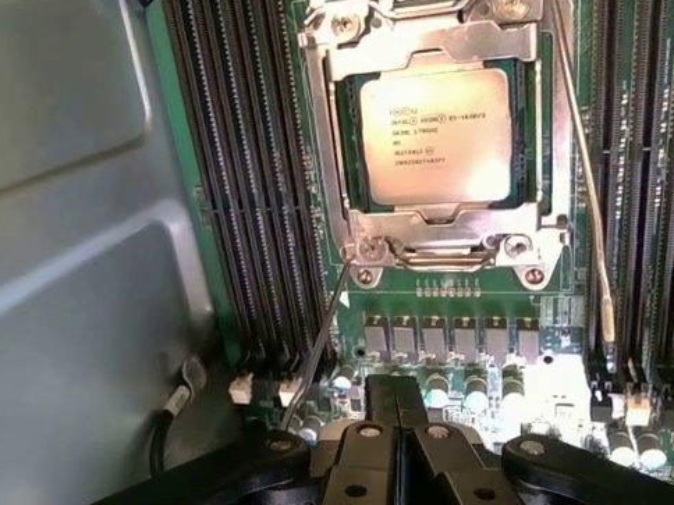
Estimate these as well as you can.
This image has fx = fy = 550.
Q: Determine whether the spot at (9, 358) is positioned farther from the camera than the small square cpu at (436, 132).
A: no
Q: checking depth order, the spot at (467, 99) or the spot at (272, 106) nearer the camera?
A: The nearer one is the spot at (467, 99).
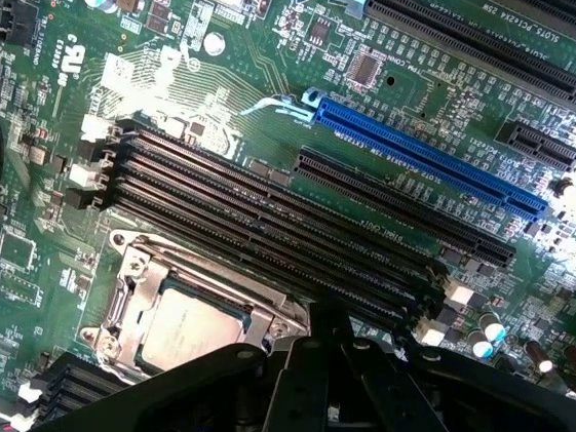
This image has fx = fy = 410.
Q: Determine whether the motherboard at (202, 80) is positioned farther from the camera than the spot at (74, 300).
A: no
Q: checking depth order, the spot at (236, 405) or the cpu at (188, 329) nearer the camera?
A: The nearer one is the spot at (236, 405).
